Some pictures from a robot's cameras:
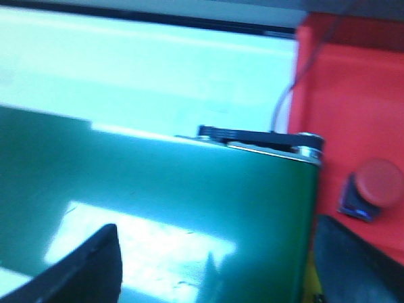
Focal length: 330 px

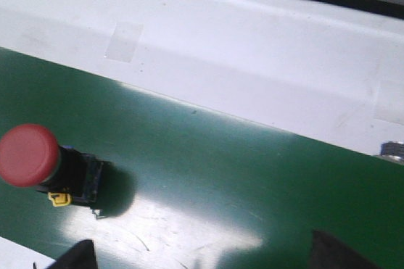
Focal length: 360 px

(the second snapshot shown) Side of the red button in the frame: left.
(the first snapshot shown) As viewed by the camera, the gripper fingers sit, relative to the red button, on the left.
